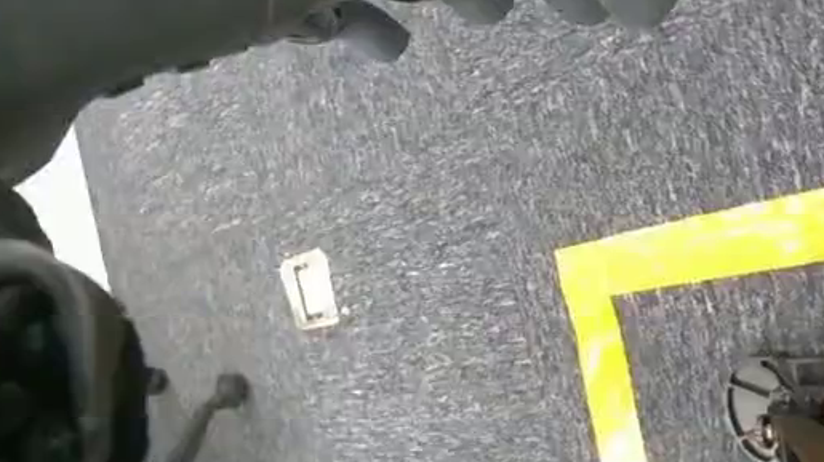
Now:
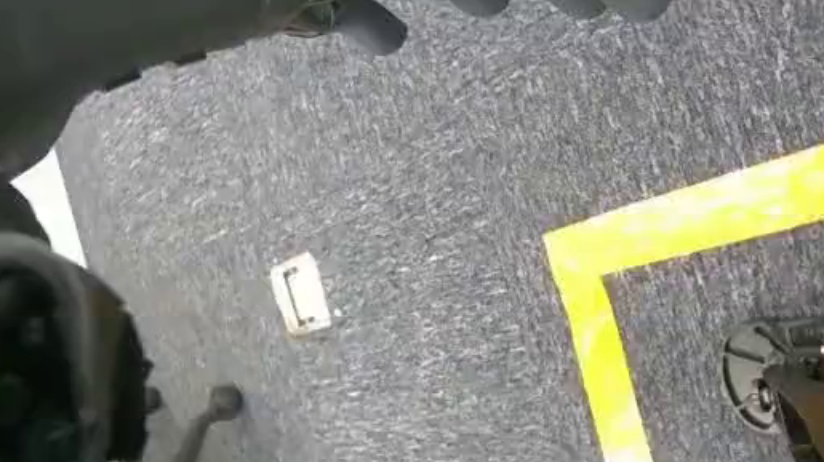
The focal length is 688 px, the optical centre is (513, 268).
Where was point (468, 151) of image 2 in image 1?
[484, 161]
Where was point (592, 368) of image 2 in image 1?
[596, 387]
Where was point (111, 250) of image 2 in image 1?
[124, 230]
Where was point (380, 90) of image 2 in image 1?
[399, 93]
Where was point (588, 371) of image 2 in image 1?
[592, 389]
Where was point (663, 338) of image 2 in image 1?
[669, 362]
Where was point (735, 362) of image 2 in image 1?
[740, 393]
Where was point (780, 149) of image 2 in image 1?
[798, 185]
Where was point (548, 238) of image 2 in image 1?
[559, 255]
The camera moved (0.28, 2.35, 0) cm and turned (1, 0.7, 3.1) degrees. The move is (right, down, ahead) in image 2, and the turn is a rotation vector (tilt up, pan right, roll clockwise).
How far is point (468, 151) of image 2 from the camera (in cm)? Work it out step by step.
In image 1: (484, 161)
Lens distortion: small
With the camera's turn undone = (484, 161) rotated by (-1, -0.7, -3.1) degrees = (470, 175)
Parallax in y = 175 − 151 = 24 px
Pixels from centre = 175 − 268 = -93 px
Depth = (focal length × move down − pixels from centre × move ahead) / parallax = (688 × 2.35 − (-93) × 0) / 24 = (1616.8 − 0) / 24 = 1616.8 / 24 = 67.4 cm
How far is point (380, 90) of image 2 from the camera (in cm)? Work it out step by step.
In image 1: (399, 93)
Lens distortion: small
With the camera's turn undone = (399, 93) rotated by (-1, -0.7, -3.1) degrees = (382, 112)
Parallax in y = 112 − 90 = 22 px
Pixels from centre = 112 − 268 = -156 px
Depth = (focal length × move down − pixels from centre × move ahead) / parallax = (688 × 2.35 − (-156) × 0) / 22 = (1616.8 − 0) / 22 = 1616.8 / 22 = 73.5 cm
